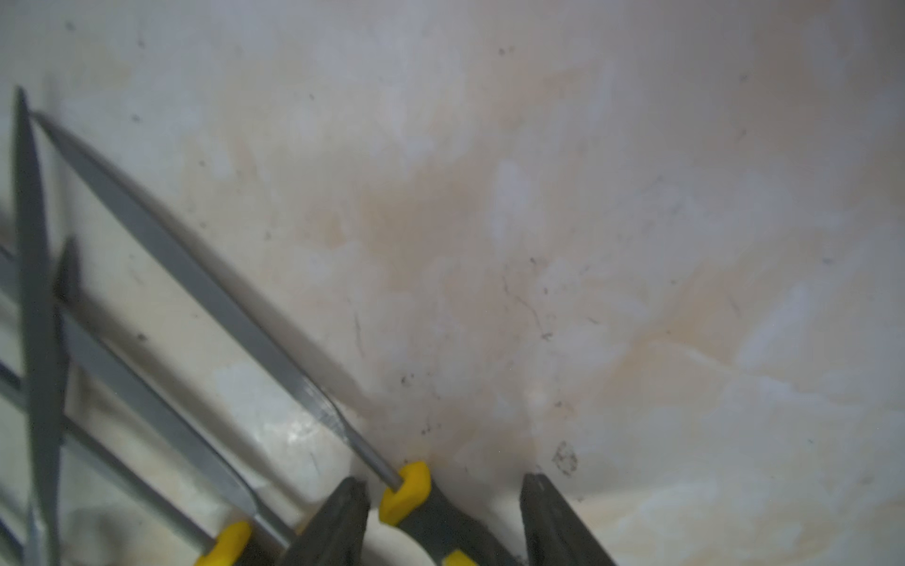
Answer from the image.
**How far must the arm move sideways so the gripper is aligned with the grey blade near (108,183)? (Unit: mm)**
left by 75

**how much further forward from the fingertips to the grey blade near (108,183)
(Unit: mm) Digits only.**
10

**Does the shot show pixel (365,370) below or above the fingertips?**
above

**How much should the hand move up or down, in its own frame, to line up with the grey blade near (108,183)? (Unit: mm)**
up by 77

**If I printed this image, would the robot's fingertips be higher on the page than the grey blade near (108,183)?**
no

